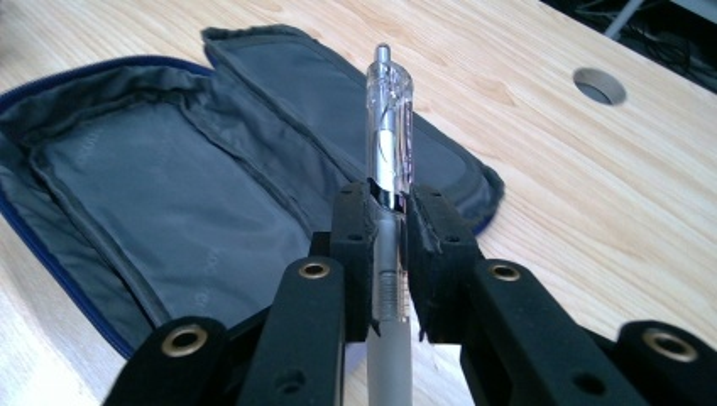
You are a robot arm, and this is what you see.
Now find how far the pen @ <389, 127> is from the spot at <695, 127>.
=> 364mm
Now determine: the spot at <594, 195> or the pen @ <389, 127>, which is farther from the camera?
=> The spot at <594, 195>
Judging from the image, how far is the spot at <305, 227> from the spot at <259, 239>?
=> 26mm
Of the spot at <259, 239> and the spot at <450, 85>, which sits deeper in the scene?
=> The spot at <450, 85>
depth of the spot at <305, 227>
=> 208mm
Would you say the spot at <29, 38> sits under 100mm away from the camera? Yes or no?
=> No
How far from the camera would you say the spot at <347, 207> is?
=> 90mm
